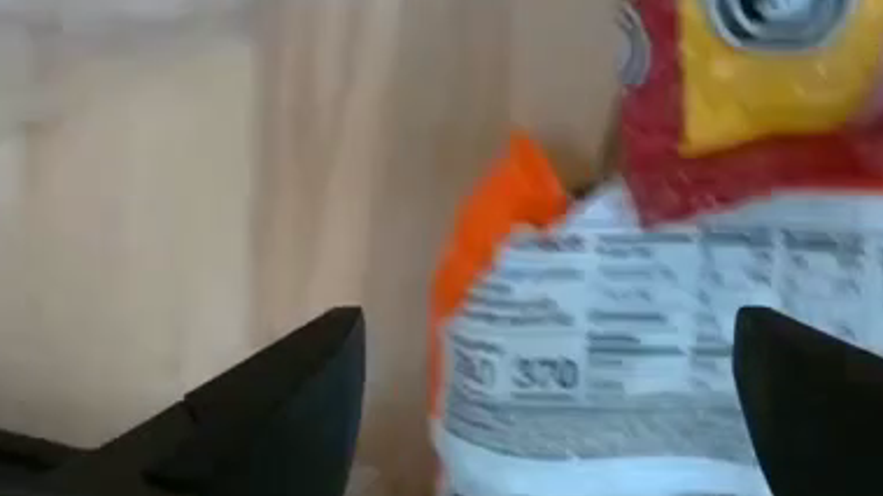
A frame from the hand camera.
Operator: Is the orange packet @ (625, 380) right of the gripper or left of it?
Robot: right
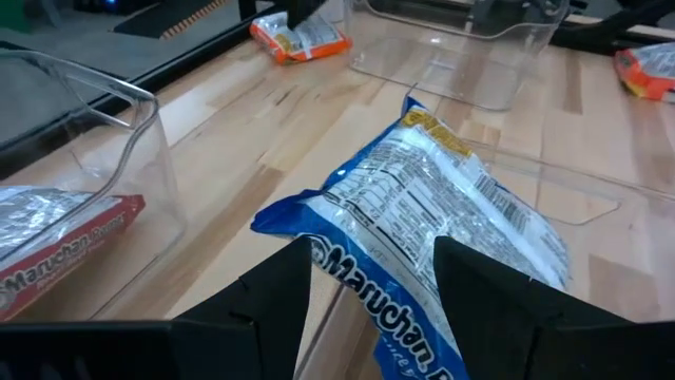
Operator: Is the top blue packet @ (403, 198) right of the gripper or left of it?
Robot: right
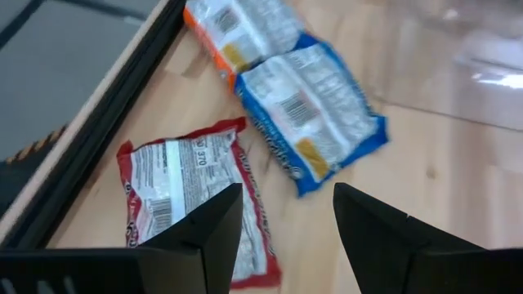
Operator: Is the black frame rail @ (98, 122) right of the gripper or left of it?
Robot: left
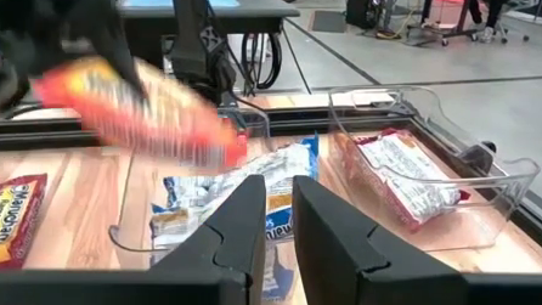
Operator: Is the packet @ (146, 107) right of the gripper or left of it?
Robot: left
